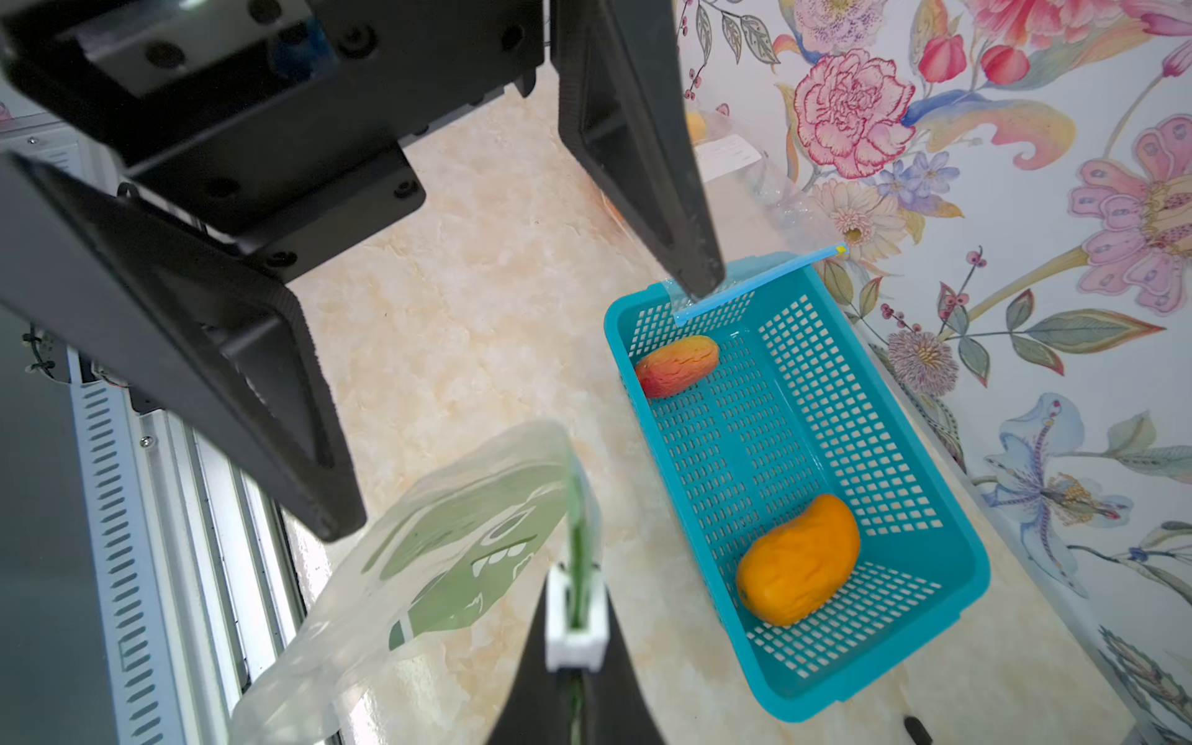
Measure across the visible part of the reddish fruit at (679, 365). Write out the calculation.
True size ≈ 5.0 cm
Opposite edges: (670, 344), (689, 387)
Size in pixels = sqrt((689 - 670)^2 + (387 - 344)^2) = 47 px
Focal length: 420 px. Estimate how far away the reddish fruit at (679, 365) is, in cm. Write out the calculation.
Distance from the camera = focal length * true size / size in pixels = 420 * 5.0 / 47 = 44.7 cm
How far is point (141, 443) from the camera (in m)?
0.404
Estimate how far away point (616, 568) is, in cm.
42.7
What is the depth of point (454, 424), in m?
0.457
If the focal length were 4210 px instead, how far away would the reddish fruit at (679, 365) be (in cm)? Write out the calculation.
Distance from the camera = focal length * true size / size in pixels = 4210 * 5.0 / 47 = 447.9 cm
